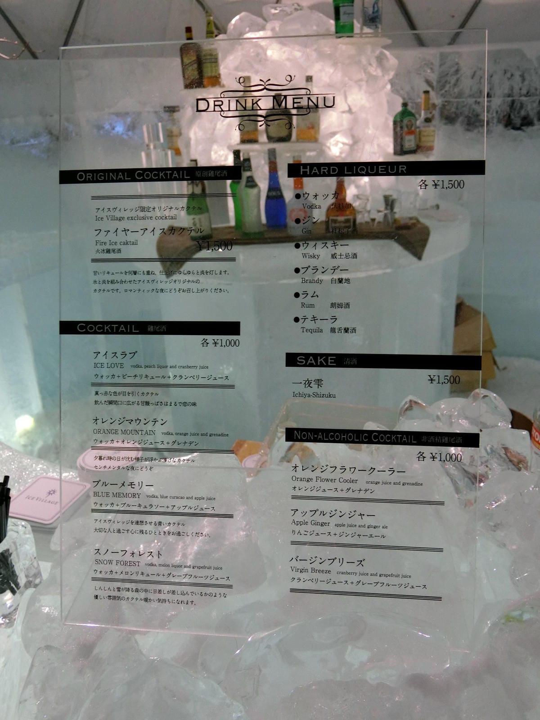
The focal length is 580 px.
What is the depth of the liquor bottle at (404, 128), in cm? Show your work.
Opposite edges: (405, 101), (404, 155)
True size ≈ 26.0 cm
Apparent size = sqrt((405 - 404)^2 + (155 - 101)^2) = 54 px
Distance from the camera = focal length * true size / apparent size = 580 * 26.0 / 54 = 279.3 cm
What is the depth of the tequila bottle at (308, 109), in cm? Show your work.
Opposite edges: (308, 75), (307, 142)
True size ≈ 26.8 cm
Apparent size = sqrt((308 - 307)^2 + (142 - 75)^2) = 67 px
Distance from the camera = focal length * true size / apparent size = 580 * 26.8 / 67 = 232.0 cm
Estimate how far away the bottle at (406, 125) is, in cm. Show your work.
Opposite edges: (404, 101), (404, 155)
True size ≈ 26.2 cm
Apparent size = 155 - 101 = 54 px
Distance from the camera = focal length * true size / apparent size = 580 * 26.2 / 54 = 281.4 cm
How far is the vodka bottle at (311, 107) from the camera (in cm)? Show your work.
Opposite edges: (307, 75), (307, 142)
True size ≈ 26.6 cm
Apparent size = 142 - 75 = 67 px
Distance from the camera = focal length * true size / apparent size = 580 * 26.6 / 67 = 230.3 cm
